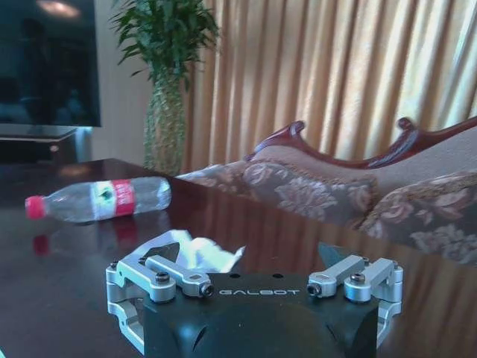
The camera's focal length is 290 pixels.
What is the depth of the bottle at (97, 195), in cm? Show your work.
Physical size ~ 6.2 cm
Edges: (96, 181), (100, 220)
Size in pixels = sqrt((100 - 96)**2 + (220 - 181)**2) = 39 px
Depth = focal length * physical size / size in pixels = 290 * 6.2 / 39 = 46.1 cm
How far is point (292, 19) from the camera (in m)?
2.187
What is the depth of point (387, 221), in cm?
126.0
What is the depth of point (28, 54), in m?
2.051
